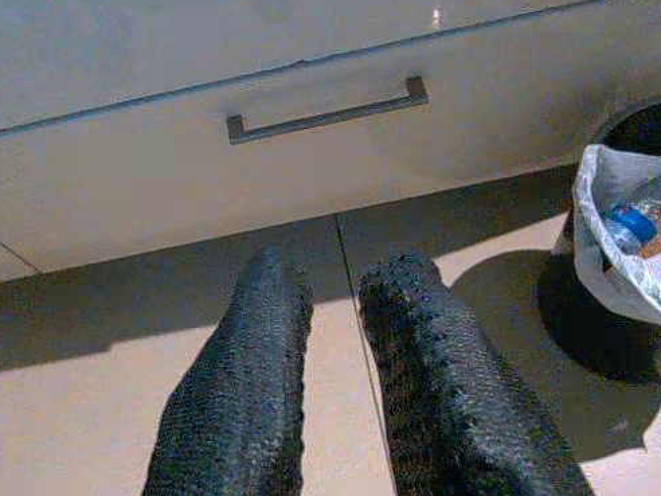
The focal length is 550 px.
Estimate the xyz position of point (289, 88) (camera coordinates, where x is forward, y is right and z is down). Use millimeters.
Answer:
(506, -38, -149)

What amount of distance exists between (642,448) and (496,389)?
0.699m

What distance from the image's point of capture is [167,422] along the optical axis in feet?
0.213

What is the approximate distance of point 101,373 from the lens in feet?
2.416

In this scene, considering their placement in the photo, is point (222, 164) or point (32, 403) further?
point (32, 403)

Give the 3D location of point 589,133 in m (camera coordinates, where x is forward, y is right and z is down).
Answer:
(0.670, 0.312, -0.138)

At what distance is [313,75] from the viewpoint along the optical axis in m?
0.498

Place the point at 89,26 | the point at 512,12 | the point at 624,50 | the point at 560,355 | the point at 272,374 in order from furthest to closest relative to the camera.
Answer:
the point at 560,355
the point at 624,50
the point at 512,12
the point at 89,26
the point at 272,374

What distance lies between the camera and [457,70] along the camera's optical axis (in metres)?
0.528

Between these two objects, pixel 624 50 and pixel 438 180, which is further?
pixel 438 180

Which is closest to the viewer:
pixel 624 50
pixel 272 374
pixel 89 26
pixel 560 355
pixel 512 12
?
pixel 272 374

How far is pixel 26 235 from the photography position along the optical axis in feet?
2.110

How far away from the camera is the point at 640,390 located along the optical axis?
2.195 feet

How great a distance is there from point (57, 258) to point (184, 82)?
365 millimetres

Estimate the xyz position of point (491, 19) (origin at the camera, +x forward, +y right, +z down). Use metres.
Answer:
(0.480, 0.141, -0.200)

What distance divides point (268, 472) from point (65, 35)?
453 millimetres

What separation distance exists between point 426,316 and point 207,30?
42.1 cm

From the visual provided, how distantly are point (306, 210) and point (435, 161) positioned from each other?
0.571 feet

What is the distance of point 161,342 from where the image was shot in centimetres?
74.3

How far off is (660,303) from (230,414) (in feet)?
1.545

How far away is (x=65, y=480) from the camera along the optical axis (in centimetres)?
68.5

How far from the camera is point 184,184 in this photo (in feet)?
1.983

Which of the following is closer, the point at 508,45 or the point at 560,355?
the point at 508,45
